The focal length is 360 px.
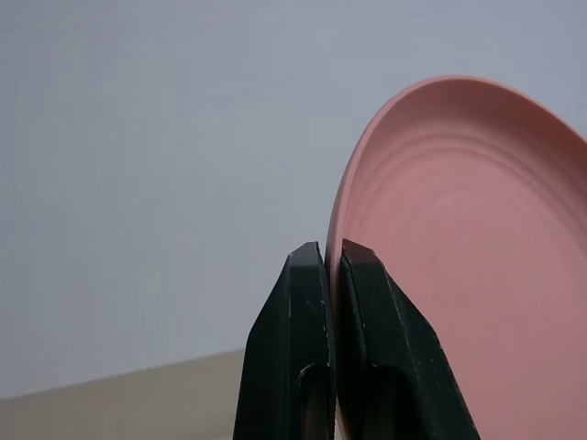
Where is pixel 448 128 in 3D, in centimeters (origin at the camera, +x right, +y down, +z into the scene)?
(6.7, -3.9, 15.6)

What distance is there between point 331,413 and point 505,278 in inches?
4.58

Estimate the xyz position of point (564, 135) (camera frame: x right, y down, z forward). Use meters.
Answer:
(0.131, -0.041, 0.173)

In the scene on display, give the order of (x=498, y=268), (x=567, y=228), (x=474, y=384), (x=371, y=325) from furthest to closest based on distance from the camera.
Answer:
1. (x=567, y=228)
2. (x=498, y=268)
3. (x=474, y=384)
4. (x=371, y=325)

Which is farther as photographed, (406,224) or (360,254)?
(406,224)

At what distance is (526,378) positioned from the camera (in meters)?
0.132

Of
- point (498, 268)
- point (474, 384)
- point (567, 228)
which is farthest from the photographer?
point (567, 228)

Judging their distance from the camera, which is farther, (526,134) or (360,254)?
(526,134)

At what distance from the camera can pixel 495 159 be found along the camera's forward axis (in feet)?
0.558

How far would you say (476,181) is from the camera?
0.162m

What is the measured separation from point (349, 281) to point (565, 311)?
0.139 m

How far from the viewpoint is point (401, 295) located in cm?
7.1

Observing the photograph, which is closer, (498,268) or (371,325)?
(371,325)

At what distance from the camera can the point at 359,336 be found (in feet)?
0.210

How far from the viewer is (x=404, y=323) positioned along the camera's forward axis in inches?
2.61

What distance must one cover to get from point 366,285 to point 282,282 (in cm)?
1.7

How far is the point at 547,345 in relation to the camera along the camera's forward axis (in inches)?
5.64

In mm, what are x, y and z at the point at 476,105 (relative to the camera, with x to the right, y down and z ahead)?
(79, -49, 156)

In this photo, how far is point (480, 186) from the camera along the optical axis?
162mm

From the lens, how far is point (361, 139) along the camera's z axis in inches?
4.79

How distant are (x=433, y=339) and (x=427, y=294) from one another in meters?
0.067

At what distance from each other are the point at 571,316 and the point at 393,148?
0.111 m
